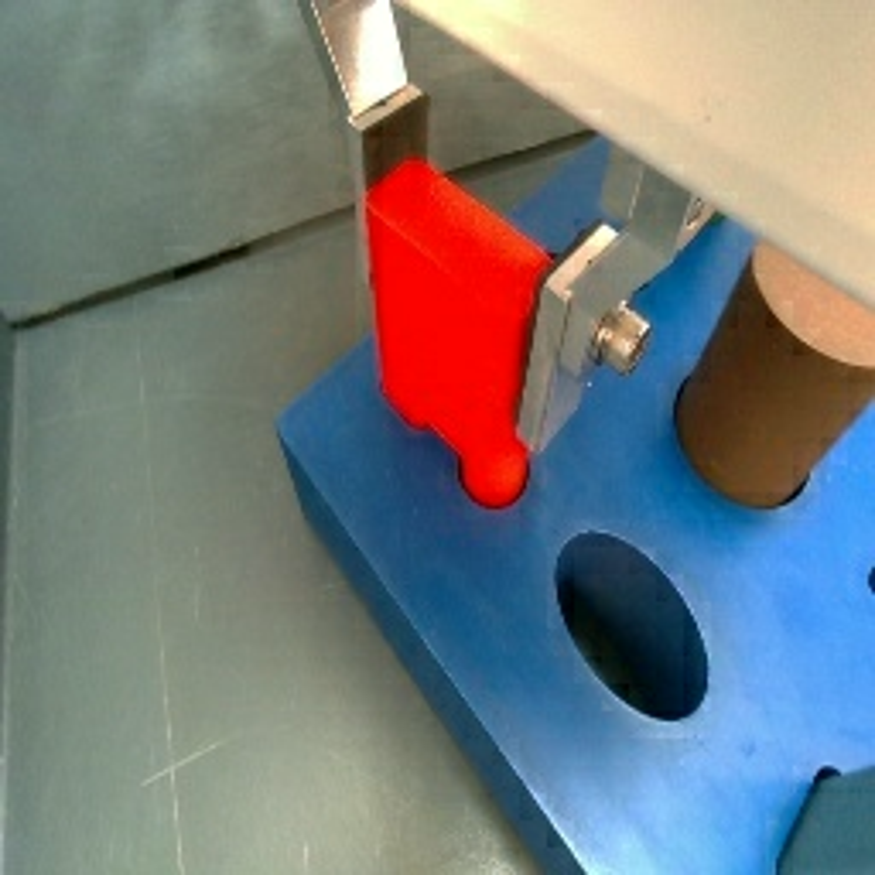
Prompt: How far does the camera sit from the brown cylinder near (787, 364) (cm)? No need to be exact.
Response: around 12 cm

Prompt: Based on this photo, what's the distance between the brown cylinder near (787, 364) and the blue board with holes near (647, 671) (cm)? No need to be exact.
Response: around 9 cm

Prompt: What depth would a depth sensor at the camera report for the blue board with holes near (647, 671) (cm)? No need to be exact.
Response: around 17 cm

